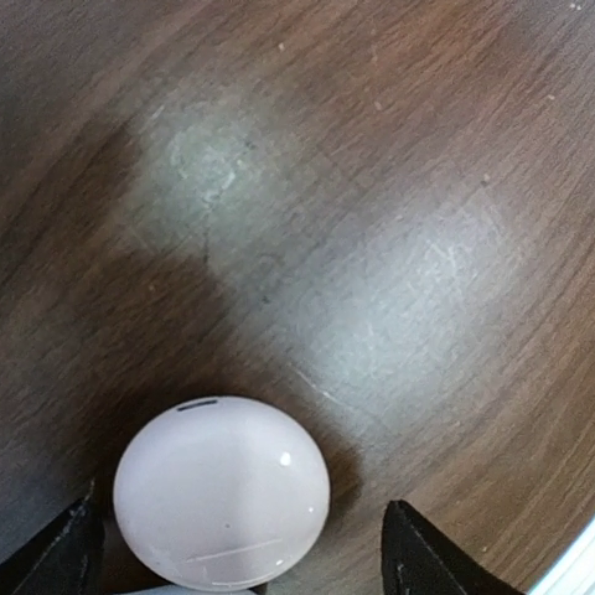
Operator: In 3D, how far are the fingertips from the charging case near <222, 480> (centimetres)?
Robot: approx 2.1 cm
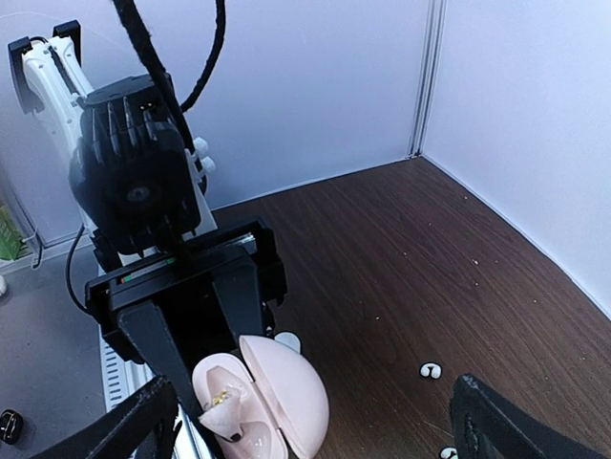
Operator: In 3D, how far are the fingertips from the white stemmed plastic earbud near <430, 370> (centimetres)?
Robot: approx 37.7 cm
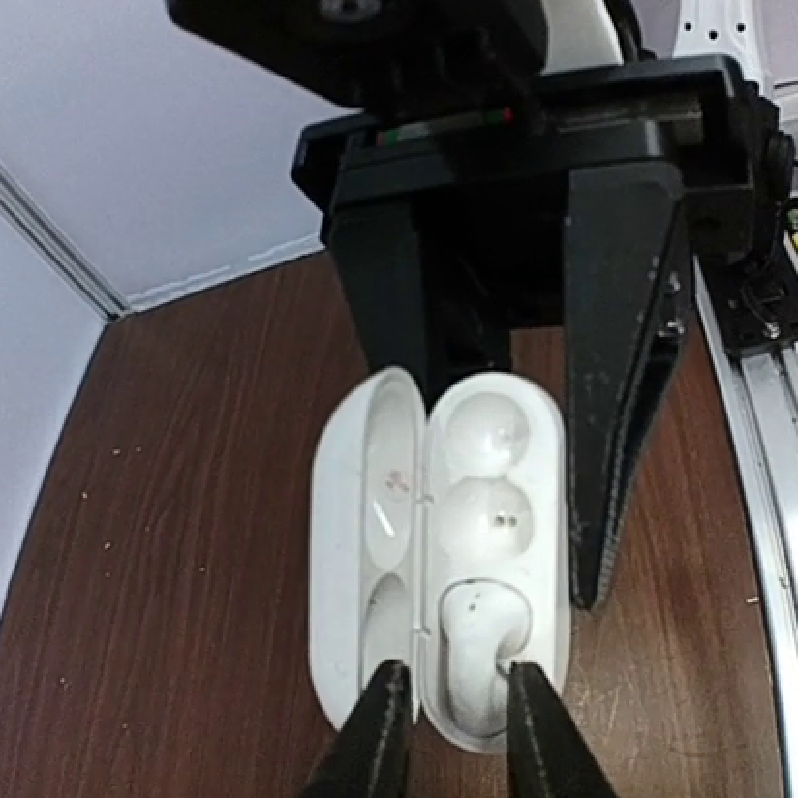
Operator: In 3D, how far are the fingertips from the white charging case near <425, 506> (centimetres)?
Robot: approx 3.1 cm
